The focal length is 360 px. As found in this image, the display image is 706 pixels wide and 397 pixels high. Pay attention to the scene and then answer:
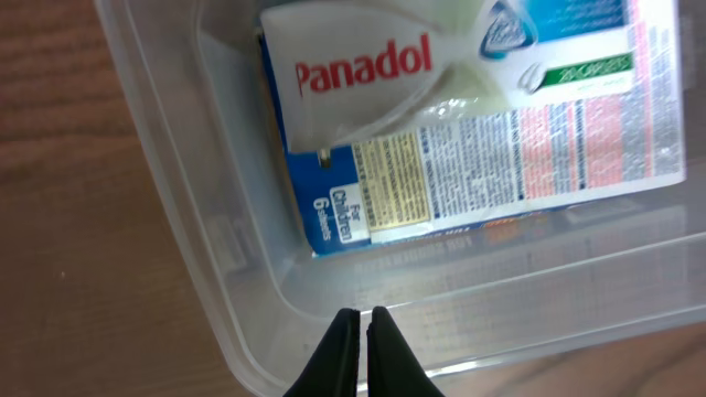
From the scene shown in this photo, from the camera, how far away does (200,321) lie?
20.7 cm

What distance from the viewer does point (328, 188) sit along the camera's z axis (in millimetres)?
160

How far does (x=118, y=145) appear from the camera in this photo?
0.182 meters

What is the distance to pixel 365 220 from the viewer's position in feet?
0.542

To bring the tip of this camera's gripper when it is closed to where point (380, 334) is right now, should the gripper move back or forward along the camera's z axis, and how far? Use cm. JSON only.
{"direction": "back", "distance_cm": 1.9}

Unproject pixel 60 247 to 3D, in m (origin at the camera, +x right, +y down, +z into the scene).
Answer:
(-0.162, 0.027, 0.195)

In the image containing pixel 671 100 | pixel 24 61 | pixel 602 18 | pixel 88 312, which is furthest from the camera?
pixel 88 312

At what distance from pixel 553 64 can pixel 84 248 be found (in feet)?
0.784

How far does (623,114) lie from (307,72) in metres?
0.136

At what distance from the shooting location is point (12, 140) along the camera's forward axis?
0.181 m

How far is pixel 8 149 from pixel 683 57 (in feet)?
1.120

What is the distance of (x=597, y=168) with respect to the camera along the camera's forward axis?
0.159m

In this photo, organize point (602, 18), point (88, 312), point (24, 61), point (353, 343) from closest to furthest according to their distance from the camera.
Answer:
point (353, 343), point (602, 18), point (24, 61), point (88, 312)

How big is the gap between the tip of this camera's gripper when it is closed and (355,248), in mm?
74

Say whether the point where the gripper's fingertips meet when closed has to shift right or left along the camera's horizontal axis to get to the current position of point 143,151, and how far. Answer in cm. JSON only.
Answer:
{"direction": "left", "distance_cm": 10.8}

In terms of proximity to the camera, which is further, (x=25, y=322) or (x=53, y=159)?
(x=25, y=322)

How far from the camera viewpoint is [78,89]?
176 mm

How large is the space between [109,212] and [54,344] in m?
0.092

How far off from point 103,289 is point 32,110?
10.0cm

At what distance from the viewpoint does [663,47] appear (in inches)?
5.74

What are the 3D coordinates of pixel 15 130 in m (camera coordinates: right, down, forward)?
(-0.173, -0.035, 0.180)

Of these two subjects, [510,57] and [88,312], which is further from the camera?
[88,312]

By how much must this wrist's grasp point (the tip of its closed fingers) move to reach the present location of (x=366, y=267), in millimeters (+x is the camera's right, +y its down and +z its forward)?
(7, 3, 97)

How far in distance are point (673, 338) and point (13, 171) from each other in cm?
38.1

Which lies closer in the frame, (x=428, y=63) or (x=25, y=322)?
(x=428, y=63)

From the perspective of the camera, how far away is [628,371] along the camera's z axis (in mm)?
216

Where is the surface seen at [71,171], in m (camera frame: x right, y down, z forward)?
(-0.149, -0.014, 0.185)
